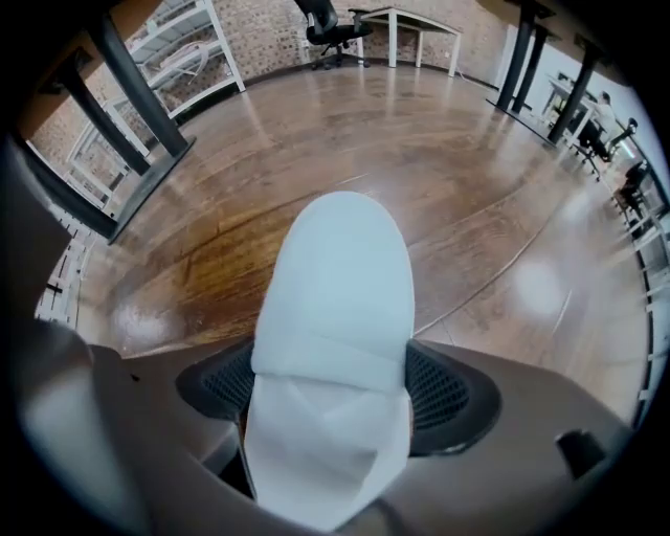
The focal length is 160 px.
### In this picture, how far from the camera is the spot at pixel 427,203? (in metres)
Approximately 0.158 m

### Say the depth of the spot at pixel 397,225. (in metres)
Approximately 0.150 m

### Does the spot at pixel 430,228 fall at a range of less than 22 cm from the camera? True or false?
True

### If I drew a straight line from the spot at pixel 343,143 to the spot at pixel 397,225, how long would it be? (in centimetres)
Approximately 17.7 cm

